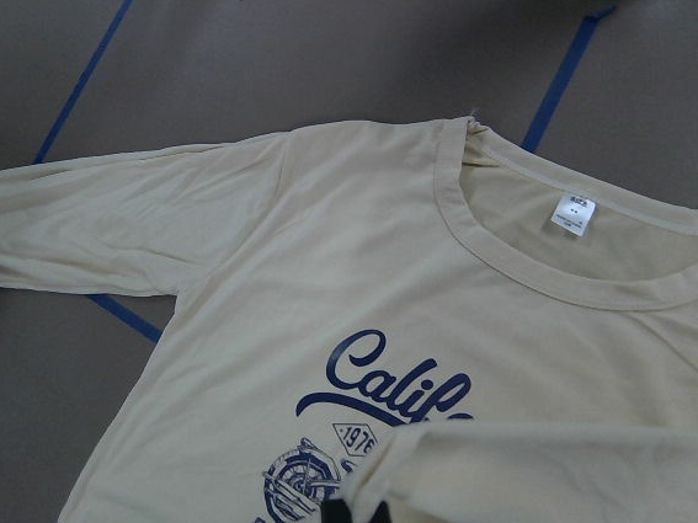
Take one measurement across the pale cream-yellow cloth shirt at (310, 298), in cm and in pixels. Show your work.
Physical size ≈ 26.0 cm
Edge pixels: (287, 132), (338, 490)
Size in the image = sqrt((338 - 287)^2 + (490 - 132)^2) = 362 px
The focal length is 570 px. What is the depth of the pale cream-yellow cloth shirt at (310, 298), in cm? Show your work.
Depth = focal length * physical size / size in the image = 570 * 26.0 / 362 = 40.9 cm
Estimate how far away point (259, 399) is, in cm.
40.0
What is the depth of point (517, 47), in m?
0.404
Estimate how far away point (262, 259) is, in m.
0.429
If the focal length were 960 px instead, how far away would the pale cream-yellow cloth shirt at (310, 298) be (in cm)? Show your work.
Depth = focal length * physical size / size in the image = 960 * 26.0 / 362 = 69.0 cm
